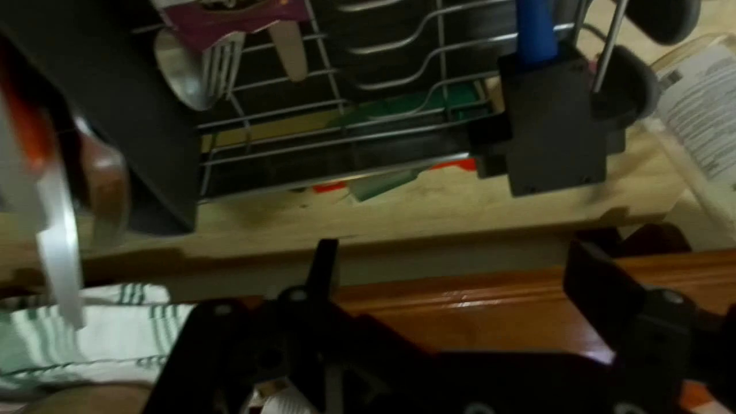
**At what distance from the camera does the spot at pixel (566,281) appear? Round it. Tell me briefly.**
Somewhere near 6 inches.

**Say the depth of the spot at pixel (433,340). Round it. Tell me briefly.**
Its depth is about 19 inches.

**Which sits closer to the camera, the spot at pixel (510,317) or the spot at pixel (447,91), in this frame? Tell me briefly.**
Going with the spot at pixel (447,91).

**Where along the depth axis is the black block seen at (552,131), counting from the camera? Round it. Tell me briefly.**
Roughly 10 inches.

